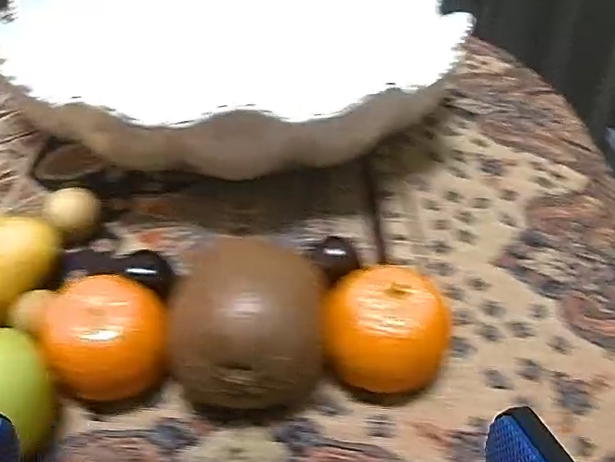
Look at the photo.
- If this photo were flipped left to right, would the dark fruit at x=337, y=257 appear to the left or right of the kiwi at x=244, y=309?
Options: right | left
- left
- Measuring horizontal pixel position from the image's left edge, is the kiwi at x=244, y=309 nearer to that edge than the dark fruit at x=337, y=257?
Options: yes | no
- yes
